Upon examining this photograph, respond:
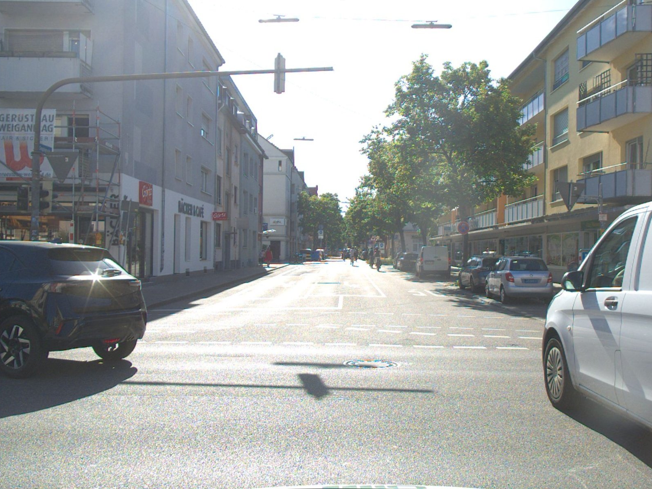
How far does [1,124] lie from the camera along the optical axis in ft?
66.8

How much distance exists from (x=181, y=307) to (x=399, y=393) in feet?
43.4

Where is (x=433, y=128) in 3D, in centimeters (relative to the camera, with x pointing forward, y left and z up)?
(2923, -480, 492)

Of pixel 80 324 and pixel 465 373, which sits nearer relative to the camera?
pixel 80 324

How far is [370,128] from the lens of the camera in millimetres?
64426

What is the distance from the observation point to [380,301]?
20.6m

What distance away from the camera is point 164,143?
91.2 ft

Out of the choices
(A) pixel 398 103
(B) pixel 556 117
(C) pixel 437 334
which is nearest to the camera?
(C) pixel 437 334

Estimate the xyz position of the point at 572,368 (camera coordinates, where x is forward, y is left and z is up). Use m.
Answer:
(6.08, -2.30, -1.10)

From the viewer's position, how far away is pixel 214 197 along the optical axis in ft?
128

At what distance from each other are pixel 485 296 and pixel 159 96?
49.6 ft

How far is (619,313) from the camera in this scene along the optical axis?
4.98 metres

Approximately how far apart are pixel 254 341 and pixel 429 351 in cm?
296

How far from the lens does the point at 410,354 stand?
384 inches

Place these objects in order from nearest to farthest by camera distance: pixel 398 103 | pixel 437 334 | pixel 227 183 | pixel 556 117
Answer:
pixel 437 334 < pixel 398 103 < pixel 556 117 < pixel 227 183

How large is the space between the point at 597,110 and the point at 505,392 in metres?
20.7

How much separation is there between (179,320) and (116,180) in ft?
30.3

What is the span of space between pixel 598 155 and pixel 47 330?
26211 millimetres

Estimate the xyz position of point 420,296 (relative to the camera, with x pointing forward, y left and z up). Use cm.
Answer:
(2376, -342, -178)

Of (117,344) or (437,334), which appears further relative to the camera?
(437,334)

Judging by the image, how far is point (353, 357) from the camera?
926 centimetres

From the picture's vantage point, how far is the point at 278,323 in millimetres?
14251

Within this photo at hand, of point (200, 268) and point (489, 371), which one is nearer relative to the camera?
point (489, 371)
